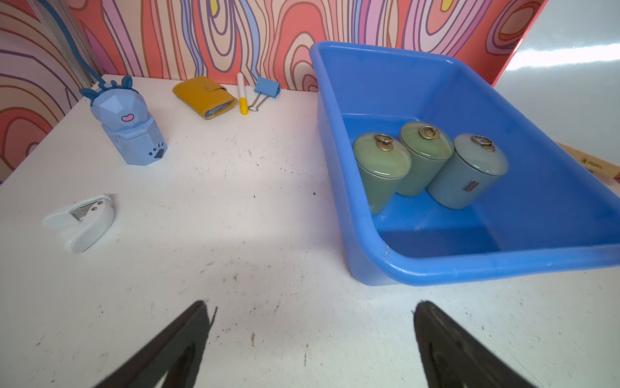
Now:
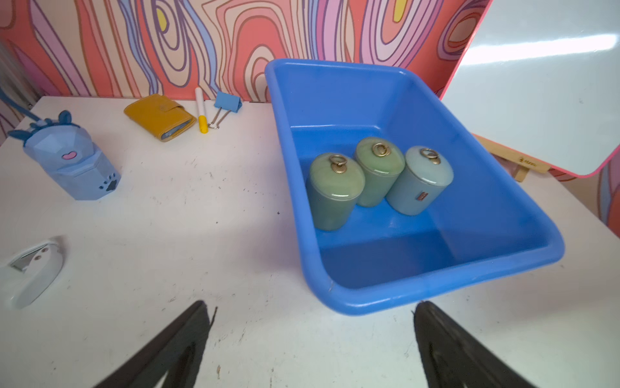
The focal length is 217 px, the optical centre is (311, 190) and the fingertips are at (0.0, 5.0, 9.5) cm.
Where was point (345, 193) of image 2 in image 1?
[390, 172]
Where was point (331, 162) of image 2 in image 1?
[377, 140]
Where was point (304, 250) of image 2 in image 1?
[356, 215]
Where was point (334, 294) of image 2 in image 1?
[390, 260]
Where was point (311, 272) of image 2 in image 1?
[364, 236]
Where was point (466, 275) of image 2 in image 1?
[538, 259]
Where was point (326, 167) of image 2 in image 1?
[371, 145]
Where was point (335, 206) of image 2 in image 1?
[376, 187]
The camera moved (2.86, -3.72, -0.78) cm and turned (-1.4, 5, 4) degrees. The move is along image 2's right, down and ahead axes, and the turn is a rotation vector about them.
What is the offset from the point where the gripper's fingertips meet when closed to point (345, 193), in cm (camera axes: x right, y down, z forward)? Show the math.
In image 1: (390, 172)
Lens distortion: small, but non-square pixels can throw off triangulation
Depth ≈ 28.2 cm
Right of the camera = (x − centre x) × depth / focal length = (345 − 311) × 28.2 / 217 = 4.4 cm
Down from the camera = (y − centre y) × depth / focal length = (193 − 190) × 28.2 / 217 = 0.4 cm
Offset = (right, down, depth) − fingertips = (4.4, 0.4, 28.2) − (0.0, 5.0, 9.5) = (4.4, -4.6, 18.7) cm
Between the fingers? no
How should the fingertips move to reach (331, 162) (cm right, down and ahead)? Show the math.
In image 1: (377, 140)
Lens distortion: small
Without the rotation = (377, 140) rotated by (1.4, -5, -4) degrees = (353, 132)
Shift in y = 132 − 162 = -30 px
Pixels from centre = 132 − 190 = -58 px
Depth = (focal length × move down − pixels from centre × move ahead) / shift = (217 × (-3.72) − (-58) × (-0.78)) / (-30) = (-807.24 − 45.24) / (-30) = -852.48 / (-30) = 28.4 cm
Right of the camera ≈ 2.7 cm
Down from the camera ≈ -3.4 cm
Offset = (right, down, depth) − fingertips = (2.7, -3.4, 28.4) − (0.0, 5.0, 9.5) = (2.7, -8.4, 18.9) cm
Between the fingers? no
